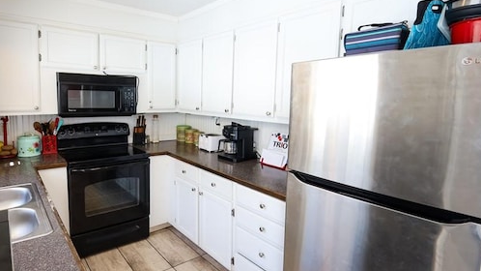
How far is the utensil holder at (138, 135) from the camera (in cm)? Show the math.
Edges: (139, 125), (139, 145)
True span ≈ 23.6 cm
Apparent span = 145 − 125 = 20 px
Focal length ≈ 280 px
Depth = focal length × true span / apparent span = 280 × 23.6 / 20 = 330.4 cm
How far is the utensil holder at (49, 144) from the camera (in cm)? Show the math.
Edges: (49, 134), (49, 154)
True span ≈ 19.4 cm
Apparent span = 154 − 134 = 20 px
Depth = focal length × true span / apparent span = 280 × 19.4 / 20 = 271.6 cm
